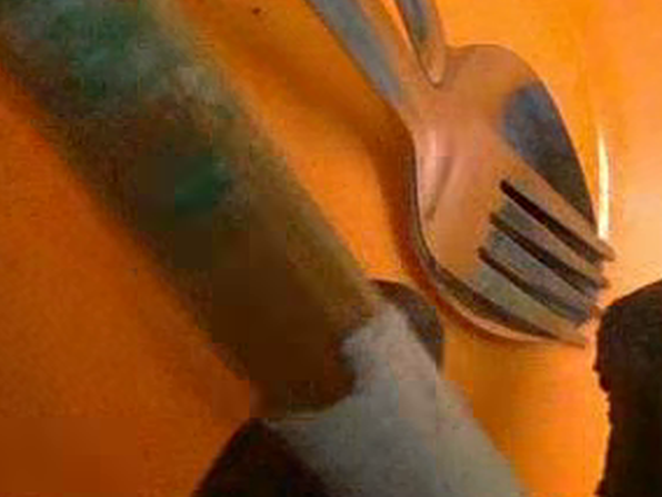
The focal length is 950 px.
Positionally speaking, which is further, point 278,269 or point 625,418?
point 625,418

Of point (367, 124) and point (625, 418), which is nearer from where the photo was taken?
point (625, 418)

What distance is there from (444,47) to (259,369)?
0.085 meters

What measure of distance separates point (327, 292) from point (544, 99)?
0.332ft

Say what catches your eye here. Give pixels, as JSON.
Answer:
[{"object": "worn stick-like utensil", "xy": [40, 54]}]

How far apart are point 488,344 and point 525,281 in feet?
0.036

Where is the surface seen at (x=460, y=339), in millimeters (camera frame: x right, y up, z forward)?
(19, -13, 135)

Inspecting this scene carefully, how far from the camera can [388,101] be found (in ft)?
0.398

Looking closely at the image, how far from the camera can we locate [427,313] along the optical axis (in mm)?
95

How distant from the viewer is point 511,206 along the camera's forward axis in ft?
0.448

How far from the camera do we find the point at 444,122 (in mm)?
128

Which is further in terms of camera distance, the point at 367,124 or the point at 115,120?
the point at 367,124

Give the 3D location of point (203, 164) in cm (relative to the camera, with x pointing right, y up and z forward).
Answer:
(-0.7, 0.5, 5.1)

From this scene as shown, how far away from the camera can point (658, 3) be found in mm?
152

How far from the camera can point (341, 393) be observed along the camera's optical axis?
0.055 m

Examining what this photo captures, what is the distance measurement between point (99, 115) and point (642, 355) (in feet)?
0.175

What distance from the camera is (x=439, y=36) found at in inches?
5.02

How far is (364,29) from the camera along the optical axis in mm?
108
